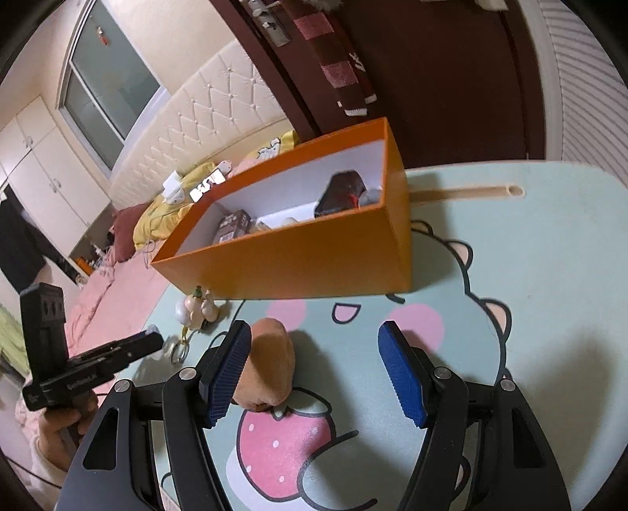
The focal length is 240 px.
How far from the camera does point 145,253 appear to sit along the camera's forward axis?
36.27 inches

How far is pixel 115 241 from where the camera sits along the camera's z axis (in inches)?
44.23

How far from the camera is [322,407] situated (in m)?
0.114

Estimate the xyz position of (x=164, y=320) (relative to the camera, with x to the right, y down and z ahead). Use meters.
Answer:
(-0.189, 0.072, 0.261)

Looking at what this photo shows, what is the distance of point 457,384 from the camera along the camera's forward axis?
2.52 inches

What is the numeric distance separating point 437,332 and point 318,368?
0.071m

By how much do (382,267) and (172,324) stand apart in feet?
0.800

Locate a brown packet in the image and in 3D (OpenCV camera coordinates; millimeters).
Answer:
(232, 225), at (-93, -44, 269)

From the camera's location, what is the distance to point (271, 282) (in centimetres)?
16.5

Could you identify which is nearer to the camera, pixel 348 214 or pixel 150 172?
pixel 348 214

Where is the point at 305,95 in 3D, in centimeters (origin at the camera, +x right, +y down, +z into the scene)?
(-2.0, -50.3, 59.6)

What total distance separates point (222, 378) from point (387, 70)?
705mm

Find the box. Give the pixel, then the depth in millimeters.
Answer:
(298, 263), 140 millimeters

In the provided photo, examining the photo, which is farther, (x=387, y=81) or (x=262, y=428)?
(x=387, y=81)

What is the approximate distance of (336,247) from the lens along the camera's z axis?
0.122 meters

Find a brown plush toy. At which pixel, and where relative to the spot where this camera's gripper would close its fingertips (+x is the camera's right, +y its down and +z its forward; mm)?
(270,361), offset (-23, 15, -11)

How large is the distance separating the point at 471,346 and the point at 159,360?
0.277 meters

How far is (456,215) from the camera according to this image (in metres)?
0.160

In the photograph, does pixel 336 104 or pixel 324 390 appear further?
pixel 336 104

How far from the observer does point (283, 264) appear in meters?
0.145
